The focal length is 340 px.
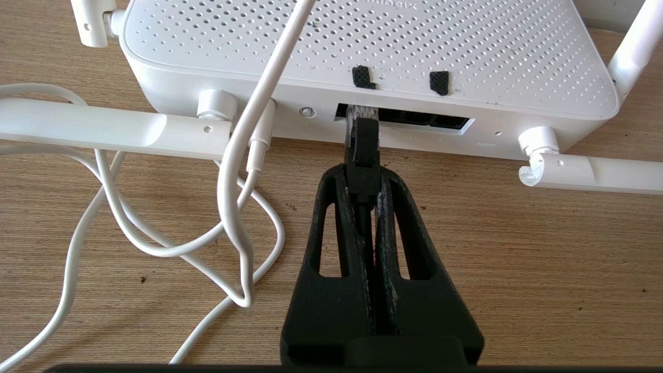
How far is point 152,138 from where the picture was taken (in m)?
0.11

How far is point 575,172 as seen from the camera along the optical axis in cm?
12.7

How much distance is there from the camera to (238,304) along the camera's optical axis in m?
0.12

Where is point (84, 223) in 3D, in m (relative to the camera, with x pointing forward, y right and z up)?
(0.118, -0.088, -0.011)

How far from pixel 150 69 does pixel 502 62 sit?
0.13 meters

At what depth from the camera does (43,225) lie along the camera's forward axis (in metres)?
0.12

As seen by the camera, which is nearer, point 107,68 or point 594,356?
point 594,356

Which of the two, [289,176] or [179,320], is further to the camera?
[289,176]

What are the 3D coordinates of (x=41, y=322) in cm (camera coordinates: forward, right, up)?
(10.8, -9.5, -4.2)

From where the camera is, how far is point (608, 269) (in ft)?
0.46

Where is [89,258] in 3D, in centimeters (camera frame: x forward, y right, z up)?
(11.8, -8.6, -2.3)

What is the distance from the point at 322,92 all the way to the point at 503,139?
80 millimetres

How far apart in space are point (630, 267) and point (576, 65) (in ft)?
0.29

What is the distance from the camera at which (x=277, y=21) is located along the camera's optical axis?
0.12m

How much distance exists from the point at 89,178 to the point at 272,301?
85 mm

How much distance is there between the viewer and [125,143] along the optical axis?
11.3cm

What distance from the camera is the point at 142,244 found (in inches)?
4.30

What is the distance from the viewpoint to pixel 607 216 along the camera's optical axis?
0.490 feet

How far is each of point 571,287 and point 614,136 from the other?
0.09 meters

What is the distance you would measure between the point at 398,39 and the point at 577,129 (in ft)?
0.27

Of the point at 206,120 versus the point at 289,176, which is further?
the point at 289,176
